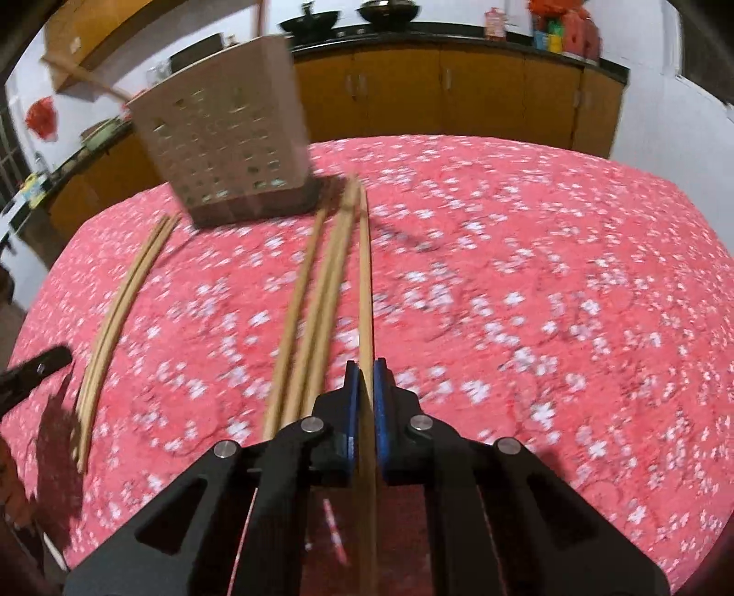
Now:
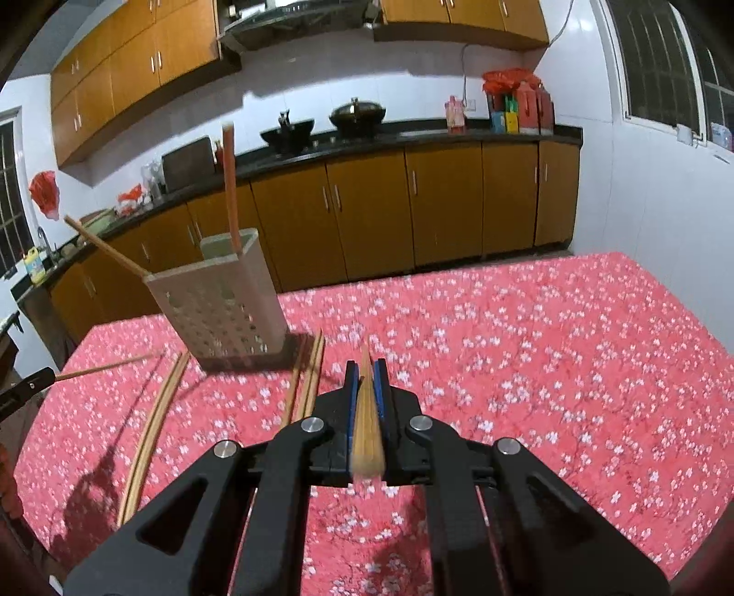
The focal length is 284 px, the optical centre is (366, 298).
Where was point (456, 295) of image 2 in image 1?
[521, 160]
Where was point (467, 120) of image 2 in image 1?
[507, 33]
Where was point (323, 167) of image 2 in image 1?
[349, 55]
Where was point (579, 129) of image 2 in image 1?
[626, 70]
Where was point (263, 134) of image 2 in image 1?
[282, 24]
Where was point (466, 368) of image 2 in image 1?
[552, 232]
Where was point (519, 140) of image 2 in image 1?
[562, 60]
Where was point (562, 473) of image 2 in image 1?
[668, 388]
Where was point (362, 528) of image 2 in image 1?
hidden
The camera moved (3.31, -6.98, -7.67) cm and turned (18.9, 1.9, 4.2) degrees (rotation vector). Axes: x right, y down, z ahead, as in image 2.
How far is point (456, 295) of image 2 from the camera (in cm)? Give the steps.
Match in image 1: (521, 160)
Lens distortion: too large to triangulate
Estimated depth ≈ 37.4 cm
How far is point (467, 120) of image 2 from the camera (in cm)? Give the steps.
Match in image 1: (507, 33)
Lens distortion: too large to triangulate
Estimated depth ≈ 158.8 cm
